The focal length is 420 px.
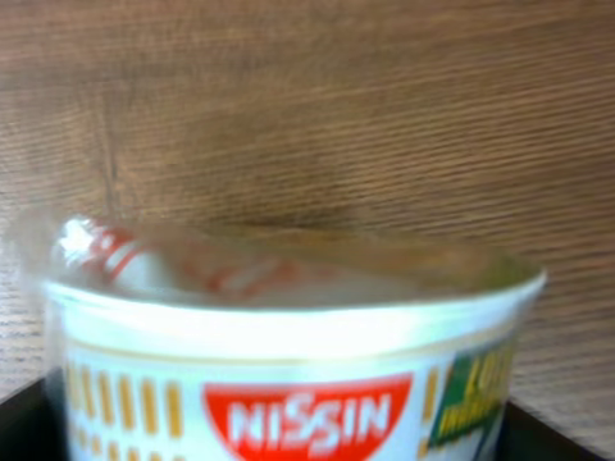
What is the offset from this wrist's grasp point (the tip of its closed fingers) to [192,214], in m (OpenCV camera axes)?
(-0.027, -0.040, 0.039)

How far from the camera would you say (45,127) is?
0.128 meters

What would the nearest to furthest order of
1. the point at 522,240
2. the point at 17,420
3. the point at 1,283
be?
the point at 17,420
the point at 1,283
the point at 522,240

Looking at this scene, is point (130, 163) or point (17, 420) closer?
point (17, 420)

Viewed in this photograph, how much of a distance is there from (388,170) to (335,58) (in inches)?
1.67

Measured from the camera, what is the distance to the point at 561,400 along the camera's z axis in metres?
0.147

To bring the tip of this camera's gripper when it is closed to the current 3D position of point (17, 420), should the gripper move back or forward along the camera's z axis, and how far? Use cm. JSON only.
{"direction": "back", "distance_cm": 3.2}

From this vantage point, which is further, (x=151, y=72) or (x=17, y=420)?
(x=151, y=72)

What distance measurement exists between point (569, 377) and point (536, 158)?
7.4cm

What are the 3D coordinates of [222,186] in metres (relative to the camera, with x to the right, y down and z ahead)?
(-0.028, -0.015, 0.135)

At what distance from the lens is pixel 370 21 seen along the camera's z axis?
0.476 feet

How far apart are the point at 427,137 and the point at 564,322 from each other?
0.253 feet

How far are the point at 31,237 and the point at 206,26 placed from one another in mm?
91

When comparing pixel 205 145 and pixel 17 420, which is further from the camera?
pixel 205 145

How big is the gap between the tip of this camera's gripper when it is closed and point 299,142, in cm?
7.9

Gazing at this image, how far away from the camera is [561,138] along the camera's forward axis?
0.152 m

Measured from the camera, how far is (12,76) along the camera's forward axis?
0.127m

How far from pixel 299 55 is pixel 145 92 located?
0.053 m

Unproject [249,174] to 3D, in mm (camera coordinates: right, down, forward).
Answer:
(-20, -18, 136)

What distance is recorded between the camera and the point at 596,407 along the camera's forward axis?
0.148m

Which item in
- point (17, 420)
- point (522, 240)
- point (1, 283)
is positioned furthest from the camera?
point (522, 240)

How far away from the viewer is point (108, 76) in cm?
13.2

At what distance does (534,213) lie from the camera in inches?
5.87

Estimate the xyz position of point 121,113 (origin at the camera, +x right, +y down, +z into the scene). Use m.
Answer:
(-0.062, -0.039, 0.132)

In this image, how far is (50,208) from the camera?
0.417 feet

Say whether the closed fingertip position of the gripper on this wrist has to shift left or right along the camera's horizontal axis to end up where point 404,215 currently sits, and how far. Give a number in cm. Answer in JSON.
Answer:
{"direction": "right", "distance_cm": 4.2}
